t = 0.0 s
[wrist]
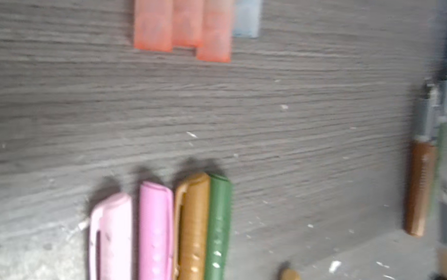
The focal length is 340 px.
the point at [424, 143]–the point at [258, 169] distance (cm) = 17
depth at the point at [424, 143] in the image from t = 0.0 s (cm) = 29
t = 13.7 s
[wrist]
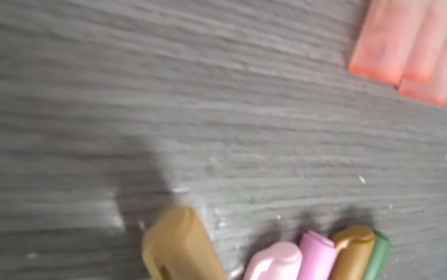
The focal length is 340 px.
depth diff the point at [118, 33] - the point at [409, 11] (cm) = -3
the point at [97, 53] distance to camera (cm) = 7
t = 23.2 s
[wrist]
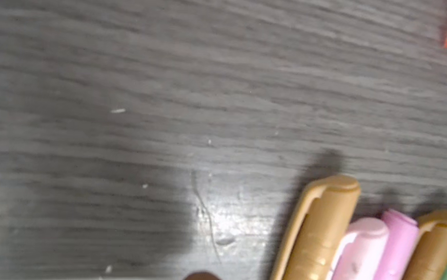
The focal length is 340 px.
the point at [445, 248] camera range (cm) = 14
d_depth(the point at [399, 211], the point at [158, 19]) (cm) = 5
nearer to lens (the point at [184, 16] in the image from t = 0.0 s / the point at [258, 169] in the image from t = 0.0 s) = point at [184, 16] in the image from t = 0.0 s
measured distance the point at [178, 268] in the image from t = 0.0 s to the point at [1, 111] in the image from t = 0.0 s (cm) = 10
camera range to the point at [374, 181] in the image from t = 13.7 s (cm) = 15
